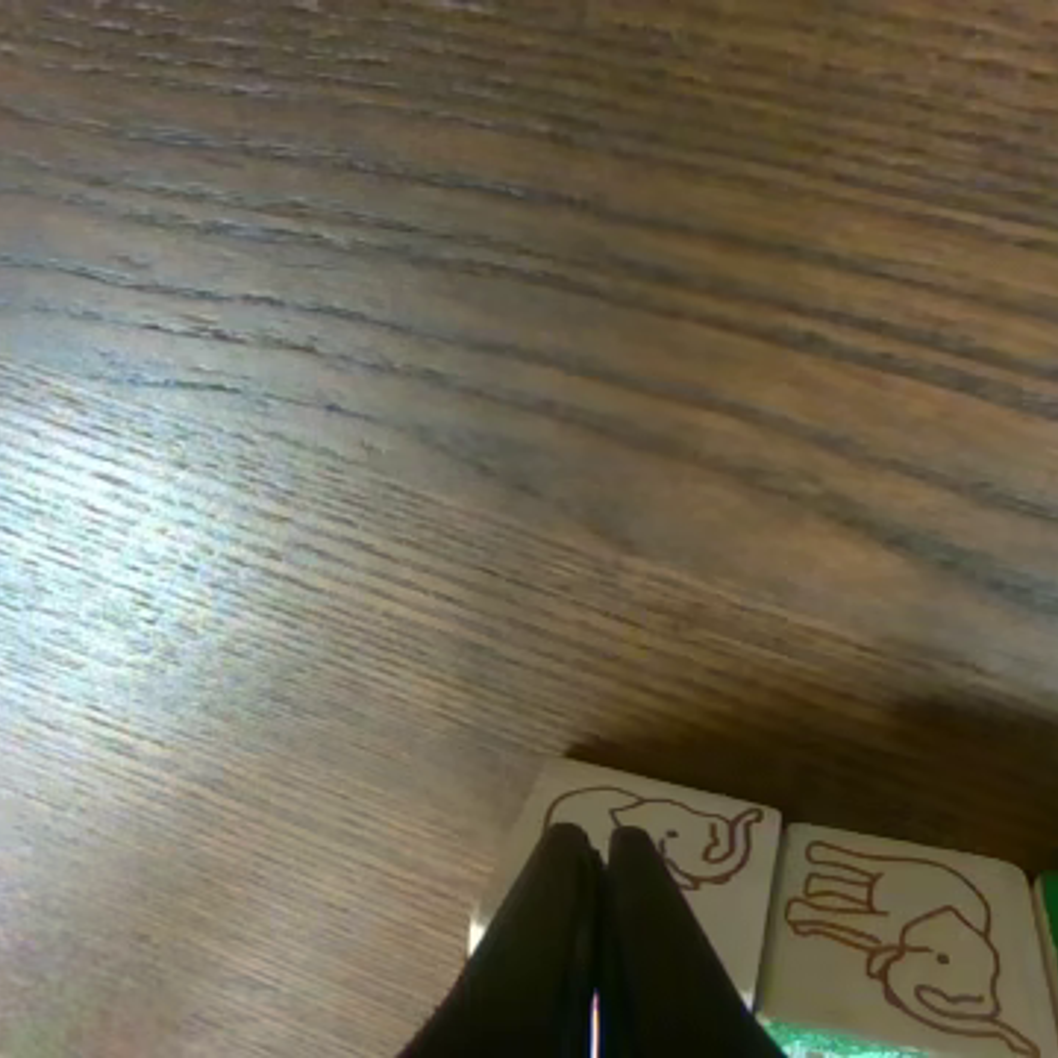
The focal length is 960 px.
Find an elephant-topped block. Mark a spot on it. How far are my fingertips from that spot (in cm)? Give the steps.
Where the fingertips would meet: pixel (589, 876), depth ~ 9.5 cm
Elephant-topped block: pixel (903, 959), depth ~ 10.1 cm
Forward = object depth - fingertip depth = 10.1 - 9.5 = 0.6 cm
Right of the fingertips ~ 3.3 cm
Down from the fingertips ~ 1.1 cm
Straight-line distance = sqrt(forward**2 + right**2 + down**2) = sqrt(0.6**2 + 3.3**2 + 1.1**2) = 3.5 cm
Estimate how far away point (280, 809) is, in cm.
14.6
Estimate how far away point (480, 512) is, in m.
0.117
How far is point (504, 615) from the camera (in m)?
0.121
